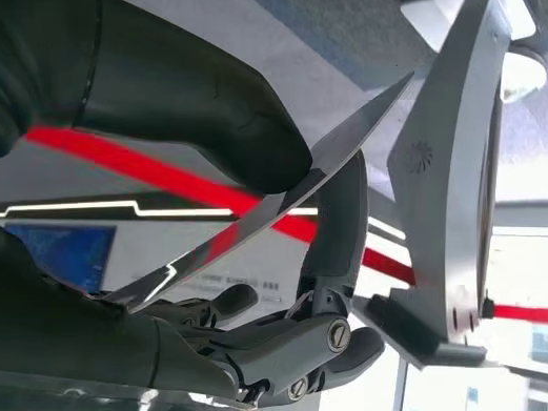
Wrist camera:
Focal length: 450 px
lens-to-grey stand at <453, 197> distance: 1.136m.
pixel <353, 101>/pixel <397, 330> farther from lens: Pixel <353, 101>.
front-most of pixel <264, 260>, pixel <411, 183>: Pixel <411, 183>.
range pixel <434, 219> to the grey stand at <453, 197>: 0.075m.
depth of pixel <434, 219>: 1.136m.
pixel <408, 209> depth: 1.198m.
